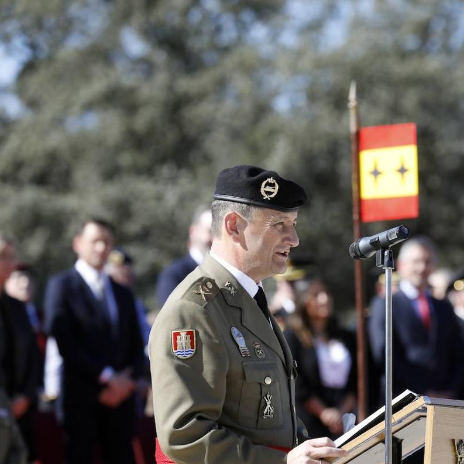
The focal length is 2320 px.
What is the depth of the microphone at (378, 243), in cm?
805.5
